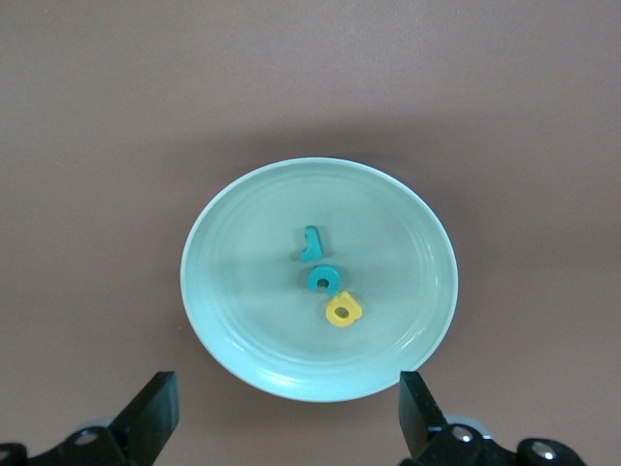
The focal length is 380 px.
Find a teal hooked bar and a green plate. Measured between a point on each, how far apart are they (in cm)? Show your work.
Teal hooked bar: pixel (311, 245), depth ~ 27.1 cm
Green plate: pixel (233, 291), depth ~ 29.3 cm
Gap across the image ~ 7.1 cm
Depth gap = 29.3 - 27.1 = 2.2 cm
Distance = sqrt(gap across the image**2 + depth gap**2) = sqrt(7.1**2 + 2.2**2) = 7.4 cm
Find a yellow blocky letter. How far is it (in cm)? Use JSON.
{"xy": [343, 309], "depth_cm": 29.7}
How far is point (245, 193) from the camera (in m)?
0.254
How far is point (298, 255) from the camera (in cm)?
28.2
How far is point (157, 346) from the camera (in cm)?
32.1
